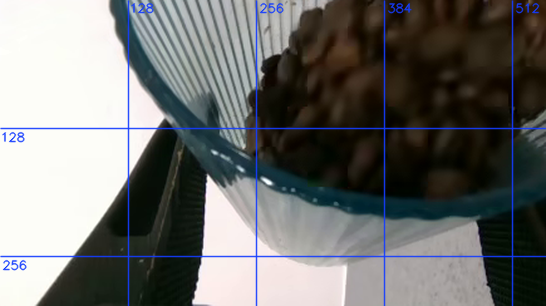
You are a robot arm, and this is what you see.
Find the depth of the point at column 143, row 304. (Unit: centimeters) Approximately 7.0 centimetres
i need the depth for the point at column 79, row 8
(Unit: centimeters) Approximately 37.3 centimetres
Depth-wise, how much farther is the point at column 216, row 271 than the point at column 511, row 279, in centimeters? Approximately 52.3 centimetres
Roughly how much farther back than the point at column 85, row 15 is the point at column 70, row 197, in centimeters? Approximately 8.0 centimetres
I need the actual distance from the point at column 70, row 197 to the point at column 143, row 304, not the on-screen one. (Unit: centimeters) Approximately 43.4 centimetres
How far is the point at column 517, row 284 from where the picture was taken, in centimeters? Approximately 8.7 centimetres
